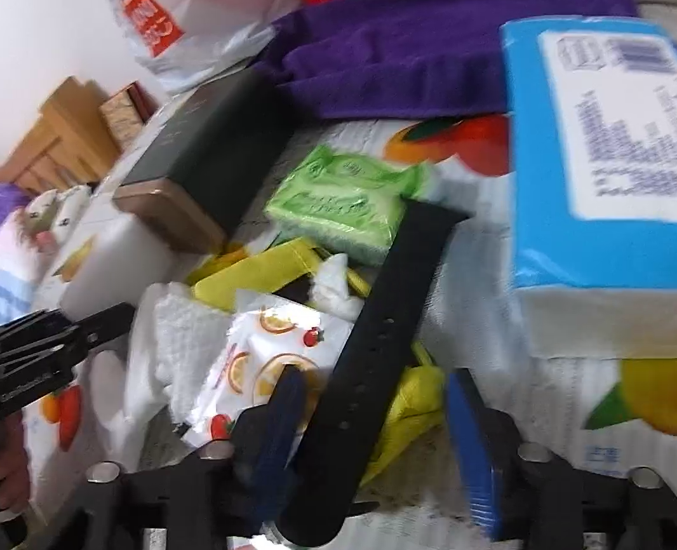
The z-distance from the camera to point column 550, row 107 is 11.3cm.
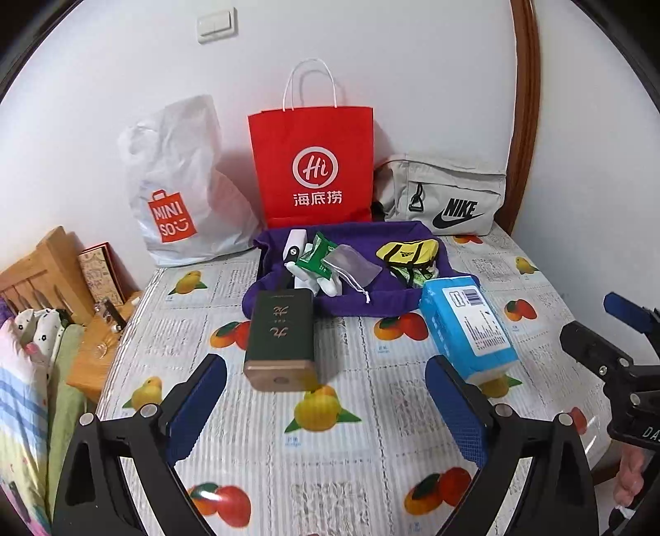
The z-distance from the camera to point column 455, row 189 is 47.8cm.
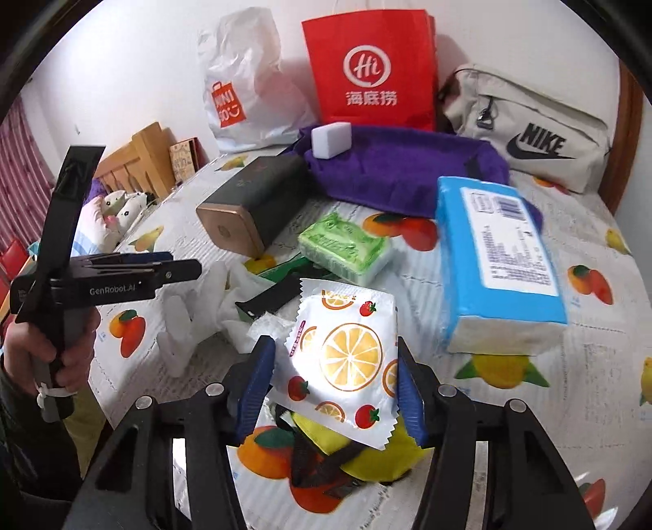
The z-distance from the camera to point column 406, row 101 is 34.8cm.
